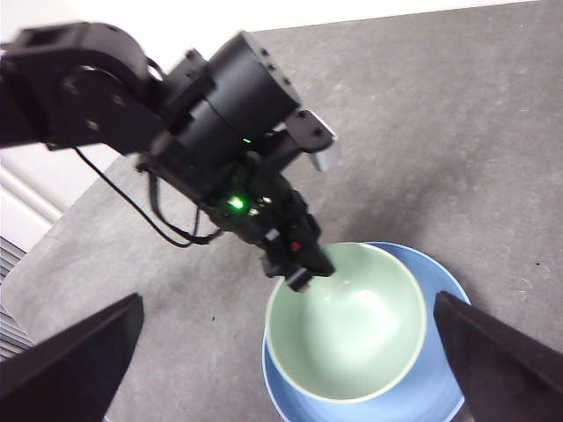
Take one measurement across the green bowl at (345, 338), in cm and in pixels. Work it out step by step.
Real span ≈ 13.7 cm
Opposite edges: (282, 374), (412, 276)
Span in pixels = sqrt((412 - 282)^2 + (374 - 276)^2) = 163 px
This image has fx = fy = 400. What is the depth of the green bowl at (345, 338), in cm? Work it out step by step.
Depth = focal length * real span / span in pixels = 400 * 13.7 / 163 = 33.6 cm
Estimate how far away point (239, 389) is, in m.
0.41
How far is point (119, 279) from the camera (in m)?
0.59
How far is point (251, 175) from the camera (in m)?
0.27
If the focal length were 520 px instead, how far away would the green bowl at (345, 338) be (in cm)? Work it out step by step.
Depth = focal length * real span / span in pixels = 520 * 13.7 / 163 = 43.7 cm
